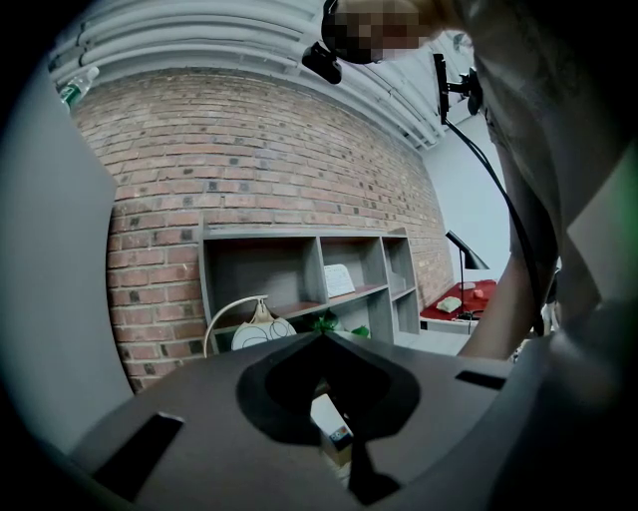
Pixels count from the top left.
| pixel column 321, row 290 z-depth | 18.6 in |
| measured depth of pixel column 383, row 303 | 25.1 in |
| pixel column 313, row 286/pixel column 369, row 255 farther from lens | pixel column 369, row 255 |
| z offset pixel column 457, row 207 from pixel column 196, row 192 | 42.1 in |
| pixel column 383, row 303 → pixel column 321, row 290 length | 13.6 in |
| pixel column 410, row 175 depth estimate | 60.9 in |
